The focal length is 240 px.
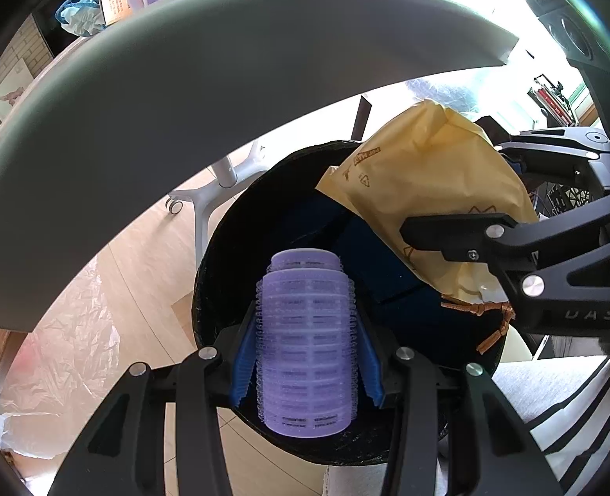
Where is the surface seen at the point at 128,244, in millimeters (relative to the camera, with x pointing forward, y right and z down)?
(820, -748, -17)

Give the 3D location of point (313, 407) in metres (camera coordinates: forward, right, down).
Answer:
(0.083, 0.004, 0.066)

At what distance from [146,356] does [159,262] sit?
36.8 cm

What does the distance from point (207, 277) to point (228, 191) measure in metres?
0.599

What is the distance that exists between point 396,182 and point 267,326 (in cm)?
8.7

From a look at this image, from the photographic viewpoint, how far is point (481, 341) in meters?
0.139

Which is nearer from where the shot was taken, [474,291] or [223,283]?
[474,291]

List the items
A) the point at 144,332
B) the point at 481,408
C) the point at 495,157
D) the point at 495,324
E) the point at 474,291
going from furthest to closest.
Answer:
the point at 144,332, the point at 495,324, the point at 474,291, the point at 495,157, the point at 481,408

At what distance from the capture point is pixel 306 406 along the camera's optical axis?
0.275 ft

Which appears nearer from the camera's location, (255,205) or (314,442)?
(314,442)

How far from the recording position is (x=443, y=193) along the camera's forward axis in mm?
92

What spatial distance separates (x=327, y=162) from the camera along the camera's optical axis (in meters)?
0.164

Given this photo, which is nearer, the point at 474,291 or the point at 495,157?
the point at 495,157

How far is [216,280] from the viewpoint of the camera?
6.28 inches

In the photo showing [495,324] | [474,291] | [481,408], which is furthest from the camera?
[495,324]

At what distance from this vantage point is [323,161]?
0.164 m

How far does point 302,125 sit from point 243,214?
1.008 meters

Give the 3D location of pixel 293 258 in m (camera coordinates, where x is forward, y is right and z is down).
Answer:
(0.110, -0.005, 0.005)

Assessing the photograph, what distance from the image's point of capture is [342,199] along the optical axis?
5.04 inches

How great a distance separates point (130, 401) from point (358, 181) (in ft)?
0.434

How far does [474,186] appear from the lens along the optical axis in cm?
8.4

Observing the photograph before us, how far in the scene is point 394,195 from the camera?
10.7cm
